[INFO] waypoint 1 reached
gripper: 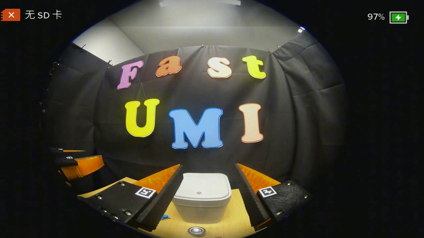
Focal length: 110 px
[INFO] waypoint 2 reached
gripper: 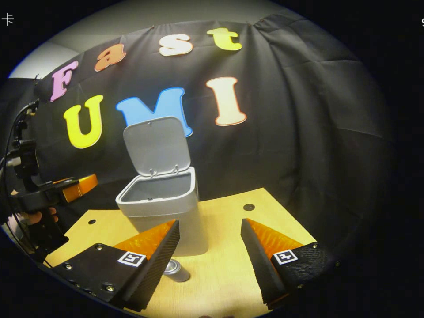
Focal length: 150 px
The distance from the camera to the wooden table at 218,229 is 497 mm.
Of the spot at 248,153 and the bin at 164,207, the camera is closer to the bin at 164,207.
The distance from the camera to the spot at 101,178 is 634 mm.
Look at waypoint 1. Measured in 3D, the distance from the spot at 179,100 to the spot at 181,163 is 486 mm.
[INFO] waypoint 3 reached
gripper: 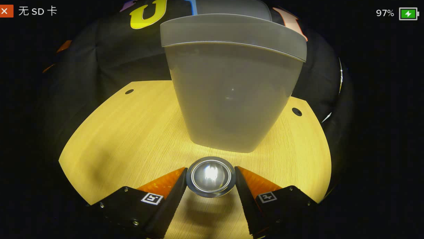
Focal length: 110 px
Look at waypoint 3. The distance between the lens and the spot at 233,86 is 130 mm.
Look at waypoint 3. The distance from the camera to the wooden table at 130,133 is 276 mm.
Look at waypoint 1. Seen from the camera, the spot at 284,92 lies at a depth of 700 mm.
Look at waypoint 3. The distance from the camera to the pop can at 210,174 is 115 mm.
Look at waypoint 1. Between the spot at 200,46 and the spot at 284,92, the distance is 861 mm.
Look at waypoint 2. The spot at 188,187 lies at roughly 460 mm from the camera.
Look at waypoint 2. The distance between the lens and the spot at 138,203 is 269 mm.
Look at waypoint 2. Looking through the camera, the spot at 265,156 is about 769 mm away.
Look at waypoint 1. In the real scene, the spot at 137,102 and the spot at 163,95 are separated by 220 mm, point to point.
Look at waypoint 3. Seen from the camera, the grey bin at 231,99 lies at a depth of 145 mm.
